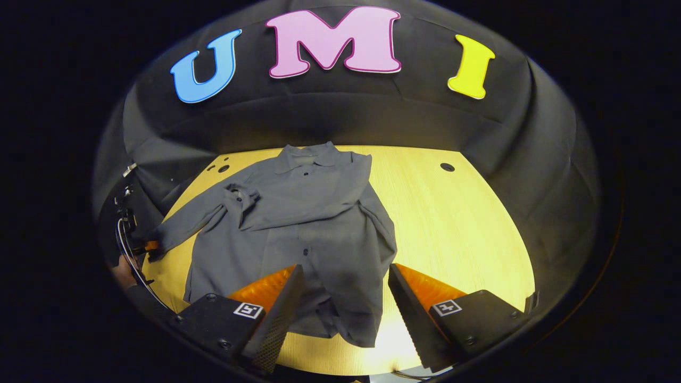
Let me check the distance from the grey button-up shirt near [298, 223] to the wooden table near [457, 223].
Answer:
14.4 inches
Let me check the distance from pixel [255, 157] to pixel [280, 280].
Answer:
25.7 inches
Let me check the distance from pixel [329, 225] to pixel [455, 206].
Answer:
12.7 inches
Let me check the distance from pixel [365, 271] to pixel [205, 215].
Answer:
17.5 inches
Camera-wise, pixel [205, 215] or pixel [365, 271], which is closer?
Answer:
pixel [365, 271]
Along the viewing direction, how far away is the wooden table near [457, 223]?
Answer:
13.0 inches
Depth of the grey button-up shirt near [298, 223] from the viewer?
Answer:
13.8 inches
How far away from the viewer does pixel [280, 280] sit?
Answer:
4.4 inches
